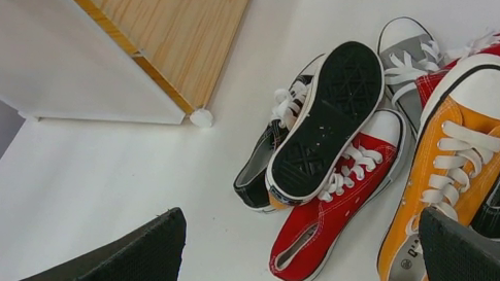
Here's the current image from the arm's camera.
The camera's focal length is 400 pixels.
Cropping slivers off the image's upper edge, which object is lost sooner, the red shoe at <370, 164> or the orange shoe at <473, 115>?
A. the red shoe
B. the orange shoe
B
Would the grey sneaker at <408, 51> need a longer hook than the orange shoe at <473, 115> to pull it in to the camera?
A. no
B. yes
B
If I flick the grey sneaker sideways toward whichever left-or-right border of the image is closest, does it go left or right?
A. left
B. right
B
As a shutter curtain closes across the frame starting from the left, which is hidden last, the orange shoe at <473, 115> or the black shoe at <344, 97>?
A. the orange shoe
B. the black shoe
A
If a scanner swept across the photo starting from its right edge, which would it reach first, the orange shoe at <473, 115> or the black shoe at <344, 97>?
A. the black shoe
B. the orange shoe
B
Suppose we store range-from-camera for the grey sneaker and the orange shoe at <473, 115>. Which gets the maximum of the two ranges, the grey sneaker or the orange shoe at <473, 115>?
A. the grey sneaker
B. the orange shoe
A
